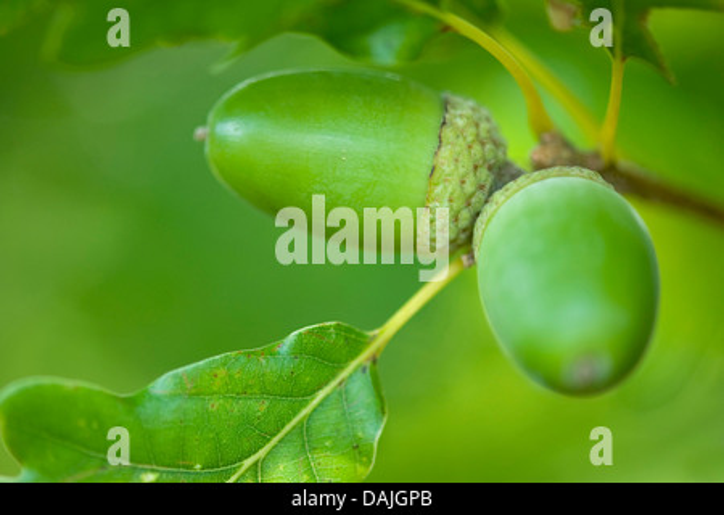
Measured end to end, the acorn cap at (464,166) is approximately 0.014 m.
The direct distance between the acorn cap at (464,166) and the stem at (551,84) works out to 0.019 m.
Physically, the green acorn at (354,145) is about 0.026 m in length.
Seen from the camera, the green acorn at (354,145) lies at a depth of 0.112 m.
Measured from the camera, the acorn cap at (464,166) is 0.116 m away.
